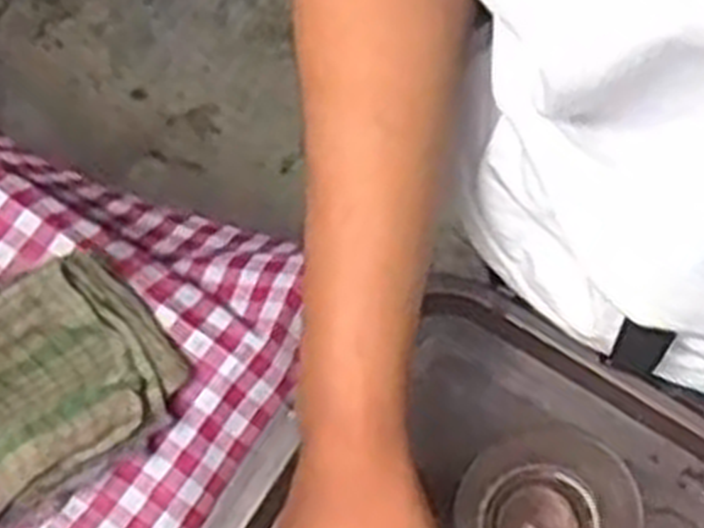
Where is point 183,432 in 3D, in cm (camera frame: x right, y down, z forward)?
(-9.4, 9.5, 70.3)

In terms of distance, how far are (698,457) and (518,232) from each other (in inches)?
7.99

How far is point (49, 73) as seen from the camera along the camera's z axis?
65.19 inches

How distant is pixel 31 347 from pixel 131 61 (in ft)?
3.306

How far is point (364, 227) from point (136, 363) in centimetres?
23.7

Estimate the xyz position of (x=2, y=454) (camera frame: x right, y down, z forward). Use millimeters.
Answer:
(-186, 102, 676)

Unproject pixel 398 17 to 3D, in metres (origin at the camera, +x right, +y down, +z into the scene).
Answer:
(0.019, -0.096, 0.490)

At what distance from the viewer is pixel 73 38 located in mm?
1674

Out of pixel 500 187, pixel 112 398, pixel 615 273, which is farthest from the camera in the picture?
pixel 112 398

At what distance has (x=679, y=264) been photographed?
0.420m

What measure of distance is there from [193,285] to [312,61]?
0.281 metres

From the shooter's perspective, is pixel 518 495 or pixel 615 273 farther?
pixel 518 495

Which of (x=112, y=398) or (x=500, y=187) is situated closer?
(x=500, y=187)

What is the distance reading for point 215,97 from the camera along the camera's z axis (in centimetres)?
161.2

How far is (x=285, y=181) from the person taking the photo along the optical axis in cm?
158.2

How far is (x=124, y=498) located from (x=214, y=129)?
94.7 centimetres

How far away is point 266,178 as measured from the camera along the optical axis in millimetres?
1588

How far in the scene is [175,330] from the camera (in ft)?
2.347

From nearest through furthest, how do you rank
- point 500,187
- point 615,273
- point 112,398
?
point 615,273
point 500,187
point 112,398

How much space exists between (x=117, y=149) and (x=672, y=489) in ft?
3.459

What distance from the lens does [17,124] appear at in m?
1.625

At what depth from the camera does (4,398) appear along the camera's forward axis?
2.310ft

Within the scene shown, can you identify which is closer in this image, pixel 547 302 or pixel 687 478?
pixel 547 302
